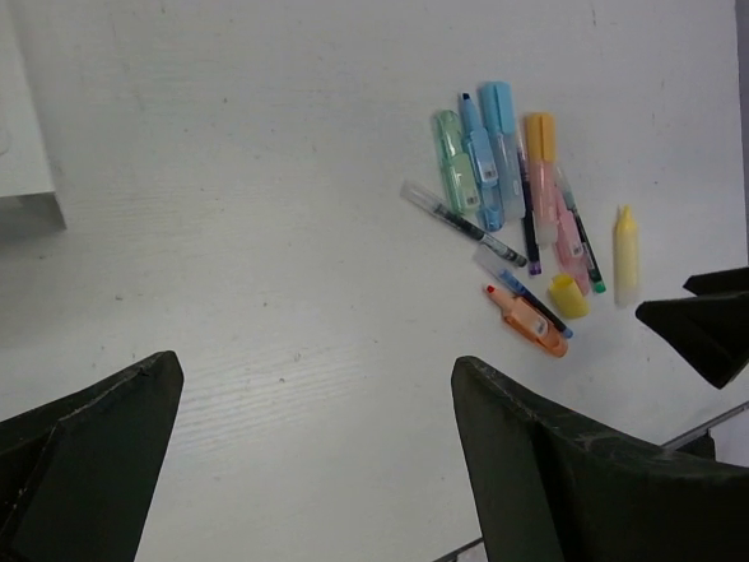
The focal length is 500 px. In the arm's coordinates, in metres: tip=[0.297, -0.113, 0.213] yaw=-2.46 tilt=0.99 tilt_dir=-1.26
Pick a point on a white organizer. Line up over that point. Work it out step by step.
White organizer: at (17, 171)
Spot straight below the gripper: (179, 338)
Gap right in the picture ≈ -0.081 m
Gap up in the picture ≈ 0.065 m
Picture right, in the arm's axes = (cos(yaw), sin(yaw)) = (cos(-2.46), sin(-2.46)) = (-0.777, -0.630)
Picture up, in the arm's axes = (-sin(yaw), cos(yaw)) = (0.630, -0.777)
Move = gap right × picture right + gap up × picture up = -0.081 × (-0.777, -0.630) + 0.065 × (0.630, -0.777) = (0.104, 0.001) m
Target = tip + move = (0.297, -0.113) + (0.104, 0.001) = (0.401, -0.112) m
Length of the move = √(0.104² + 0.001²) = 0.104 m
Lined up before moving (within 0.02 m)? 0.104 ≥ 0.02, so no
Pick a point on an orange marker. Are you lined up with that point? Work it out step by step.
Orange marker: at (533, 325)
Spot straight below the gripper: (179, 338)
Gap right in the picture ≈ 0.308 m
Gap up in the picture ≈ 0.005 m
Picture right, in the arm's axes = (cos(yaw), sin(yaw)) = (cos(-2.46), sin(-2.46)) = (-0.777, -0.630)
Picture up, in the arm's axes = (-sin(yaw), cos(yaw)) = (0.630, -0.777)
Move = gap right × picture right + gap up × picture up = 0.308 × (-0.777, -0.630) + 0.005 × (0.630, -0.777) = (-0.236, -0.198) m
Target = tip + move = (0.297, -0.113) + (-0.236, -0.198) = (0.061, -0.311) m
Length of the move = √((-0.236)² + (-0.198)²) = 0.308 m
Lined up (within 0.02 m)? 0.308 ≥ 0.02, so no
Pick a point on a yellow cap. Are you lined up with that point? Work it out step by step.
Yellow cap: at (540, 126)
Spot straight below the gripper: (179, 338)
Gap right in the picture ≈ 0.311 m
Gap up in the picture ≈ 0.185 m
Picture right, in the arm's axes = (cos(yaw), sin(yaw)) = (cos(-2.46), sin(-2.46)) = (-0.777, -0.630)
Picture up, in the arm's axes = (-sin(yaw), cos(yaw)) = (0.630, -0.777)
Move = gap right × picture right + gap up × picture up = 0.311 × (-0.777, -0.630) + 0.185 × (0.630, -0.777) = (-0.125, -0.340) m
Target = tip + move = (0.297, -0.113) + (-0.125, -0.340) = (0.172, -0.453) m
Length of the move = √((-0.125)² + (-0.340)²) = 0.362 m
Lined up (within 0.02 m)? 0.362 ≥ 0.02, so no
